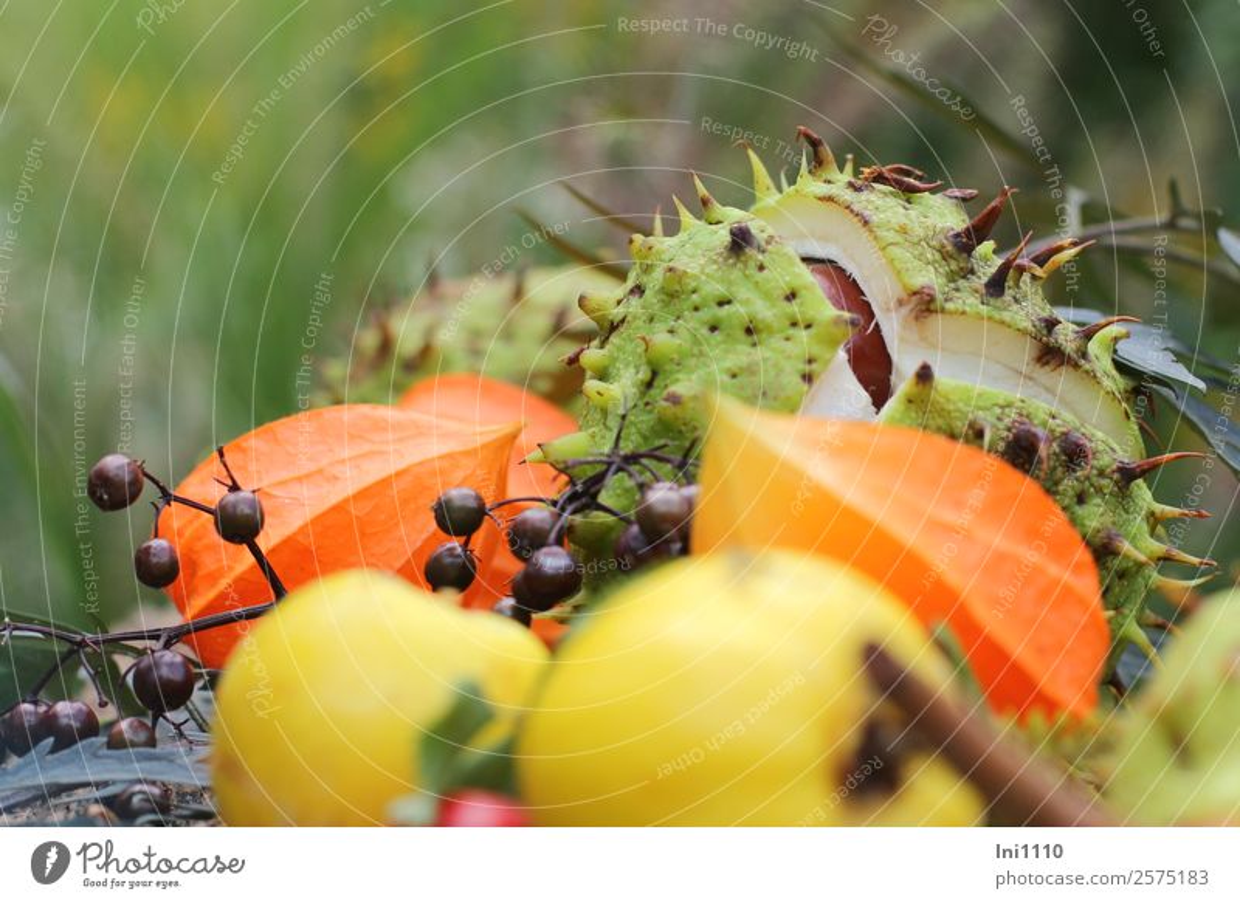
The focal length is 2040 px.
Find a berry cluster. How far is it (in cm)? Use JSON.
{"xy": [554, 524], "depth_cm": 23.4}
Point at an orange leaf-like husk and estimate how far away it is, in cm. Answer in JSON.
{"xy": [923, 542], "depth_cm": 21.3}
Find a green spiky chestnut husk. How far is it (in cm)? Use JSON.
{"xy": [699, 339], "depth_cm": 23.9}
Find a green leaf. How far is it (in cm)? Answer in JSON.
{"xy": [1144, 350], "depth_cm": 26.5}
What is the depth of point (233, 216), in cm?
35.7
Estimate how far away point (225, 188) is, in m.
0.353
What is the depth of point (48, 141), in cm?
33.1
